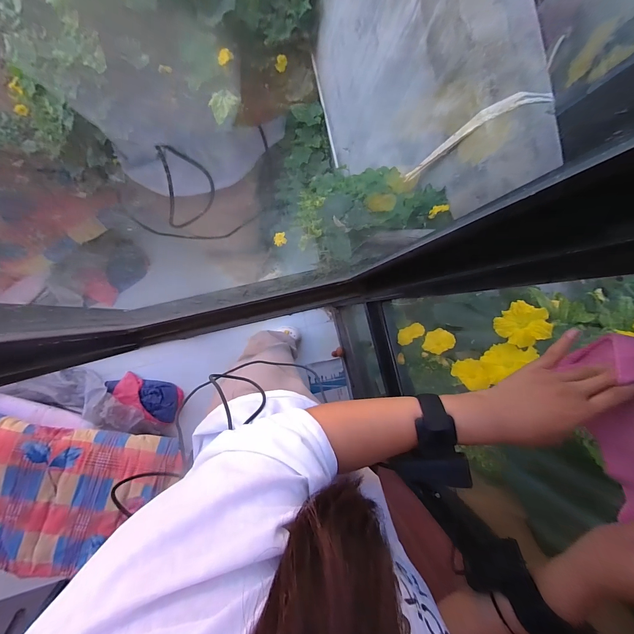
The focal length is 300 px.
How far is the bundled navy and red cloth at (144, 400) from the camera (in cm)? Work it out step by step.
Endpoints: (105, 384), (181, 404)
True size ≈ 35.3 cm
Size in pixels = √((181 - 105)² + (404 - 384)²) = 79 px
Distance from the camera = focal length · true size / size in pixels = 300 · 35.3 / 79 = 134.1 cm
